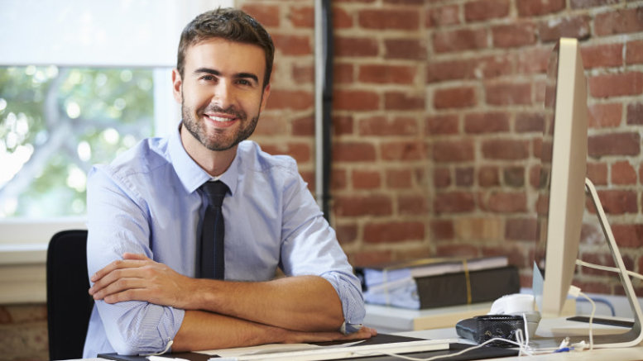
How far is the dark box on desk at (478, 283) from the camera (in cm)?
316.8
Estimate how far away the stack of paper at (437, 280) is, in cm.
316.8
